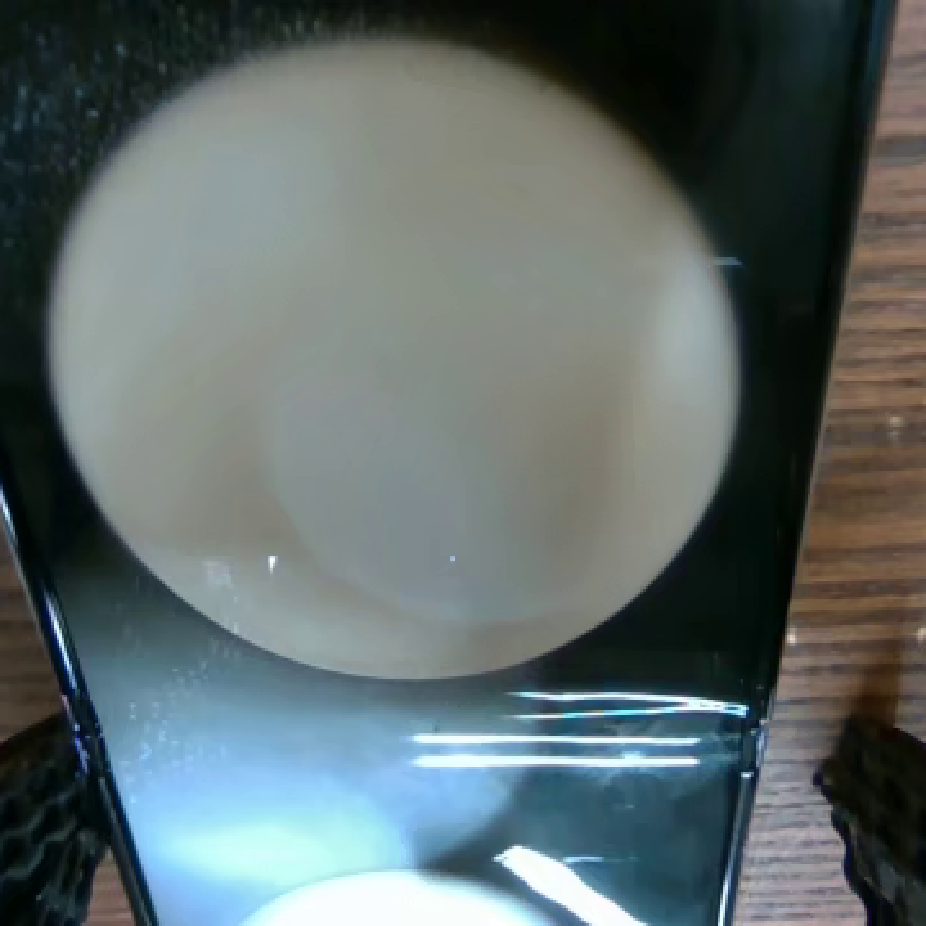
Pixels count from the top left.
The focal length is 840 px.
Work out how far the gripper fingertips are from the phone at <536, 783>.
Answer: 0.8 cm
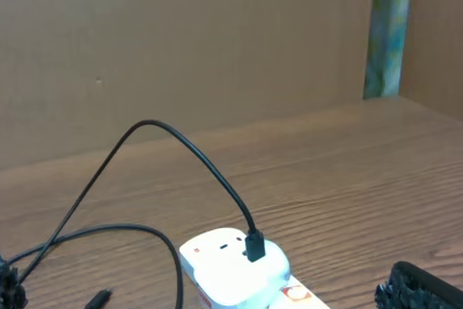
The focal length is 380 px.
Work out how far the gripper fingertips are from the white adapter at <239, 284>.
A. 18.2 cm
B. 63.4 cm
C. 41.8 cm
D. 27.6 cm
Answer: A.
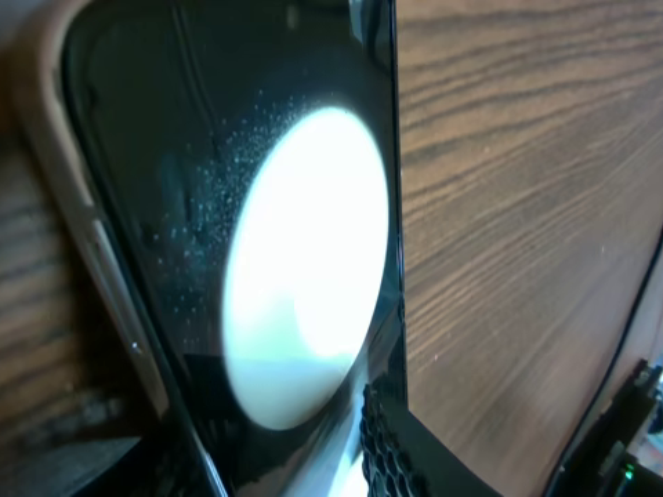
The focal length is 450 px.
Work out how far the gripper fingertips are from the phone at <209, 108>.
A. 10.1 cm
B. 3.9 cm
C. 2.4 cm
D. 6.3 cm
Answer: D.
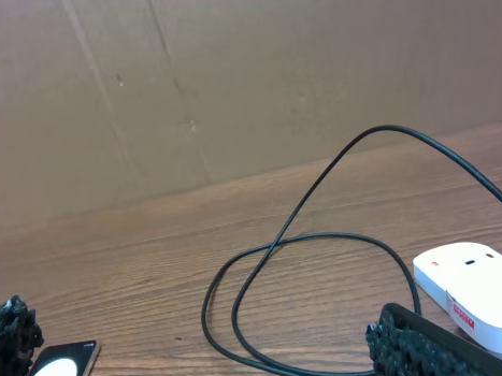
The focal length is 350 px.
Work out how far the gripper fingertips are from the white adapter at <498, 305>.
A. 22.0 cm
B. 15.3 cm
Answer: A.
